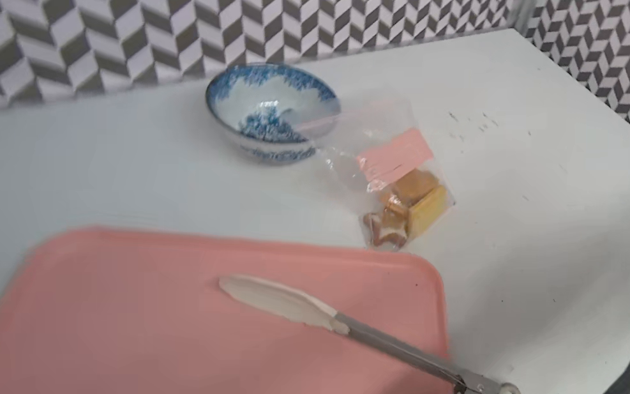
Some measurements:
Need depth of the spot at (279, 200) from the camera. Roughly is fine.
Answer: 18 in
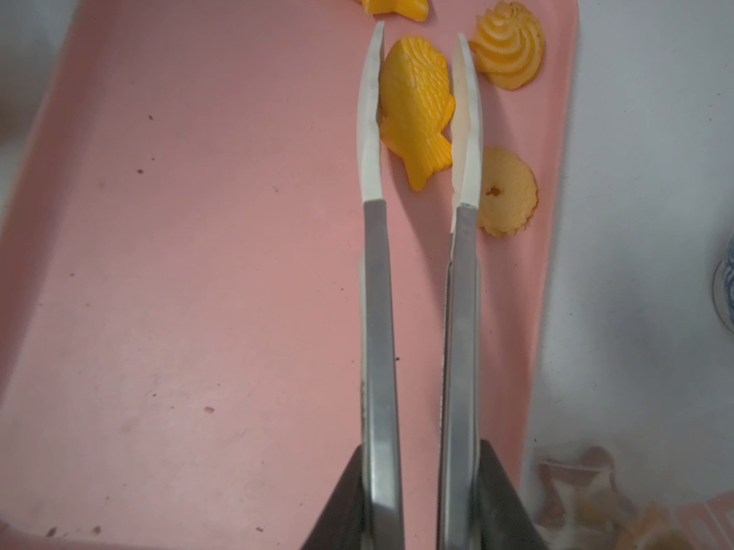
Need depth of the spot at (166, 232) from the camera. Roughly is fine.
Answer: 6 in
